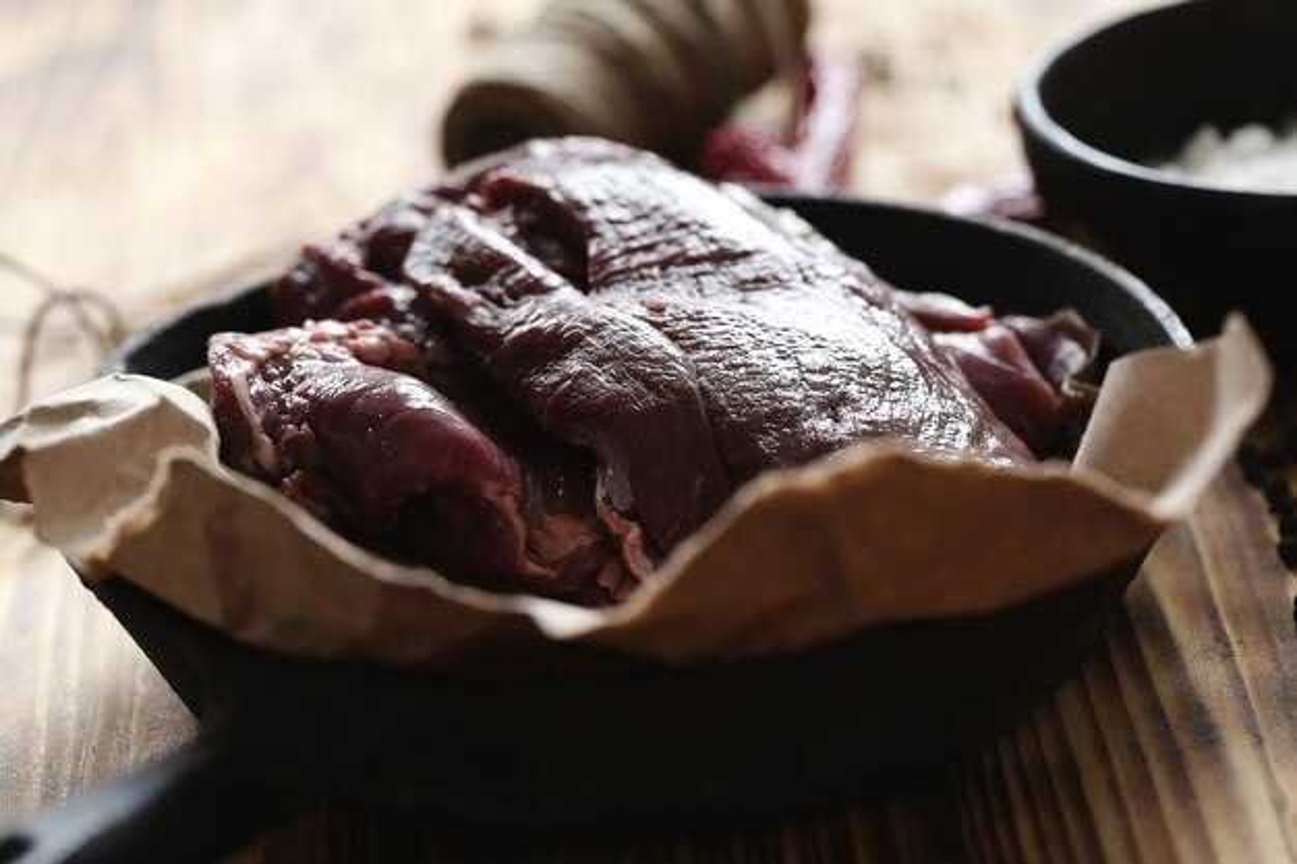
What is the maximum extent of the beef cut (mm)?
I'd guess 170 millimetres.
